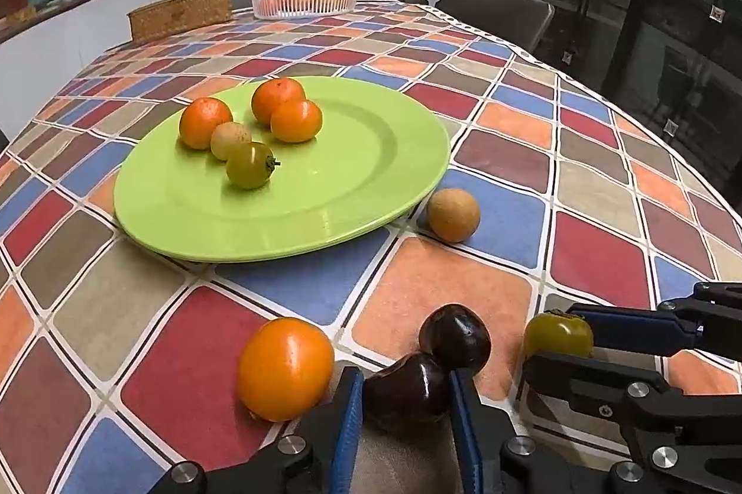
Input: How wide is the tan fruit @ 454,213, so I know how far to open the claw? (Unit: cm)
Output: 2.5 centimetres
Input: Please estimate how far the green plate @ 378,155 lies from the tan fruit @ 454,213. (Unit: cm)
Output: 7.9 centimetres
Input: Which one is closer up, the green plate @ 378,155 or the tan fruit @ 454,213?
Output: the tan fruit
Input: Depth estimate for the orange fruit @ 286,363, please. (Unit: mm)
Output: 105 millimetres
